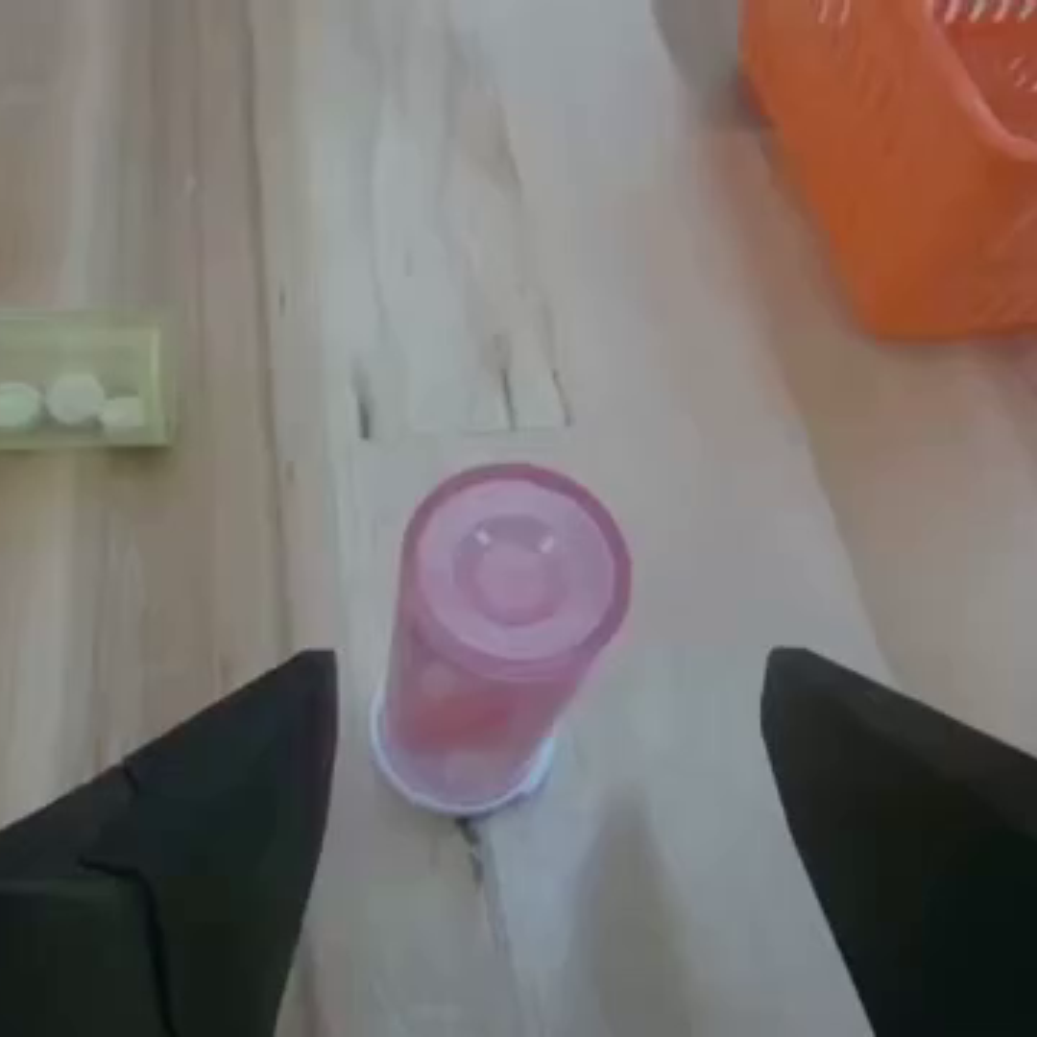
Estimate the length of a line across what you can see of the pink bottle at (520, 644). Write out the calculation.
Real size ≈ 2.3 cm
Endpoints: (392, 623), (597, 657)
Size in pixels = sqrt((597 - 392)^2 + (657 - 623)^2) = 208 px
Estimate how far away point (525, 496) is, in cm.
9.6
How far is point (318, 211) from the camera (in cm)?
19.0
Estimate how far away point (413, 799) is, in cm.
13.8
